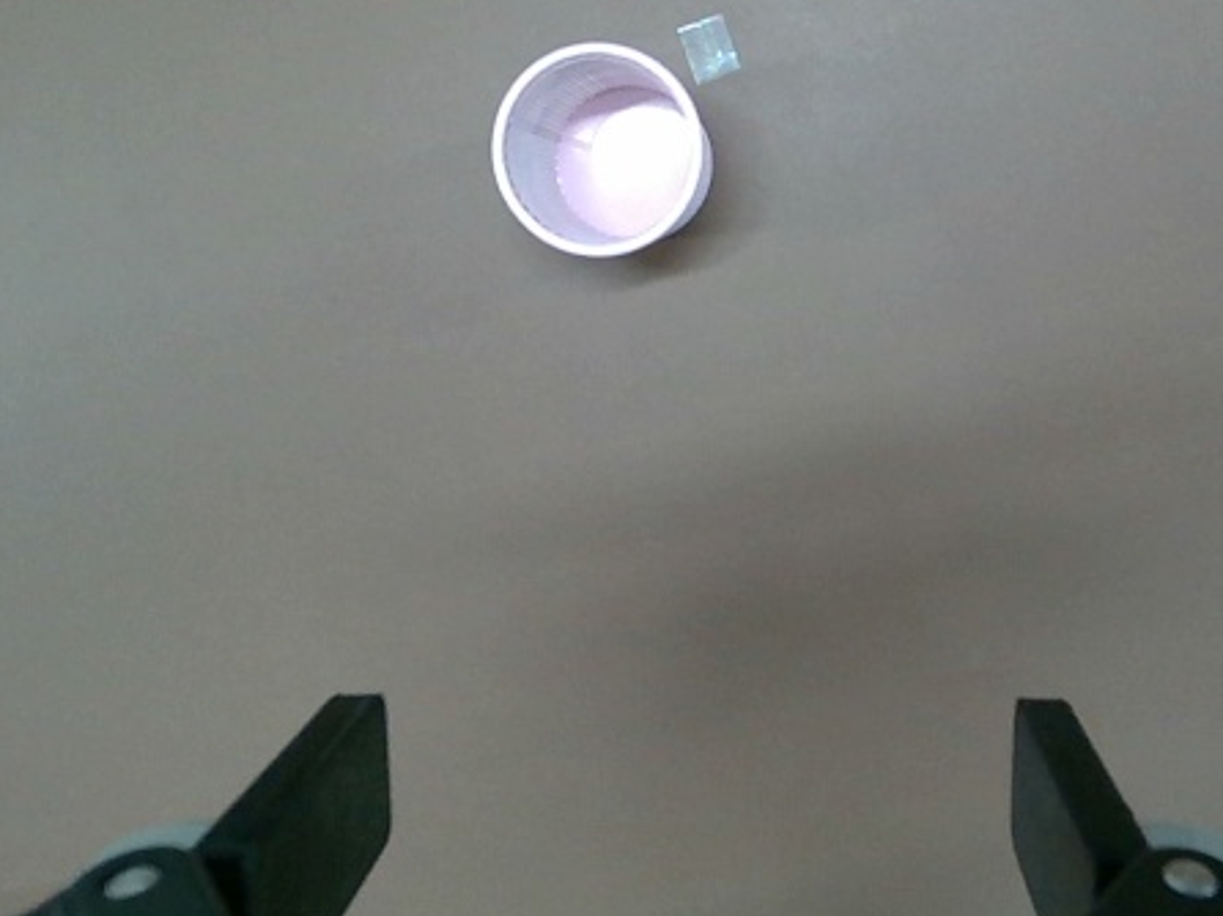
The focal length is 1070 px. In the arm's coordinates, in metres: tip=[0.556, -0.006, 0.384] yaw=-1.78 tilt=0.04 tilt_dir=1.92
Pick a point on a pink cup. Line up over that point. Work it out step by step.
Pink cup: at (599, 143)
Going straight down, the gripper lands at: (780, 358)
Error right in the picture ≈ -0.091 m
Error up in the picture ≈ 0.111 m
Picture right, in the arm's axes = (cos(yaw), sin(yaw)) = (cos(-1.78), sin(-1.78)) = (-0.208, -0.978)
Picture up, in the arm's axes = (-sin(yaw), cos(yaw)) = (0.978, -0.208)
Move = error right × picture right + error up × picture up = -0.091 × (-0.208, -0.978) + 0.111 × (0.978, -0.208) = (0.127, 0.066) m
Target = tip + move = (0.556, -0.006) + (0.127, 0.066) = (0.683, 0.060) m
Length of the move = √(0.127² + 0.066²) = 0.143 m
Already lined up (within 0.02 m)? 0.143 ≥ 0.02, so no
